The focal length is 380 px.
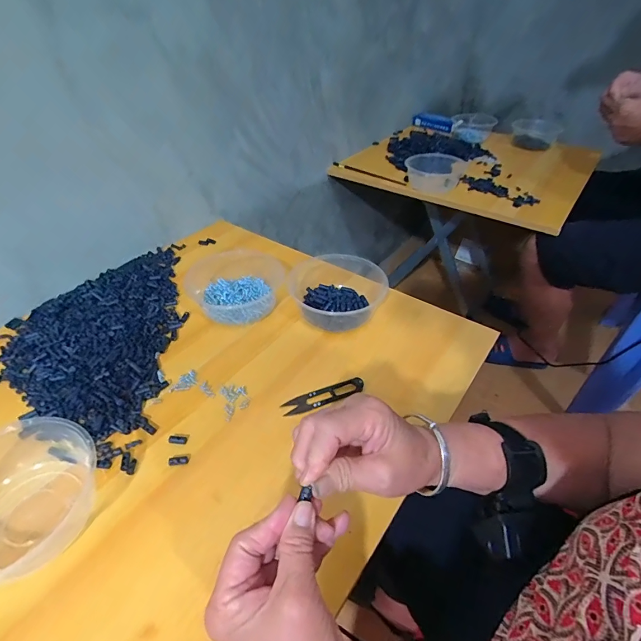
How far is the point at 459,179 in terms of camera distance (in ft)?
2.807

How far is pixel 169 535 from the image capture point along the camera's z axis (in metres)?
0.337

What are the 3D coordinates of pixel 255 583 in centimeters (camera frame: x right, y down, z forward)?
(-3.8, 15.3, 22.0)

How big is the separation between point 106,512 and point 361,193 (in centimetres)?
95.6

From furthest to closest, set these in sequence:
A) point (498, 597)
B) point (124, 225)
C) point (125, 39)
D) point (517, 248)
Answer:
1. point (517, 248)
2. point (124, 225)
3. point (125, 39)
4. point (498, 597)

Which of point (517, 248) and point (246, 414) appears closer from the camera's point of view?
point (246, 414)

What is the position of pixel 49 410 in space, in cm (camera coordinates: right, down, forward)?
(-30.6, 10.2, 42.6)

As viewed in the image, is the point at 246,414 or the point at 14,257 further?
the point at 14,257

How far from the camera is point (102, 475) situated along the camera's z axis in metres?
0.380

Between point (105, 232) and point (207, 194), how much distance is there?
20.5cm

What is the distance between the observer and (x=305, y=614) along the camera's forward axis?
0.195 metres

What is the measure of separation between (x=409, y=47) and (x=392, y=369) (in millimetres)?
849

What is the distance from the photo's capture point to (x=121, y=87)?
0.539 m

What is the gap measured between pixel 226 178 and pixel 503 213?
56.3 centimetres

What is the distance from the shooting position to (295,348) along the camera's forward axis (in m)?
0.509

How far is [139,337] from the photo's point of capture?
0.505 metres

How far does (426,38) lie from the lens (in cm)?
87.4

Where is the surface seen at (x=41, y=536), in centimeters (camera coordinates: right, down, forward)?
(-25.2, 19.5, 34.0)

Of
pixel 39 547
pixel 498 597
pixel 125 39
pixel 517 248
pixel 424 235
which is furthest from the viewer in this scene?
pixel 424 235

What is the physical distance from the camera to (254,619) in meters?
0.200

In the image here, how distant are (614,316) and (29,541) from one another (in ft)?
4.575

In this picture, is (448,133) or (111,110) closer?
(111,110)

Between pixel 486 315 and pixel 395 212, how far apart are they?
426 mm
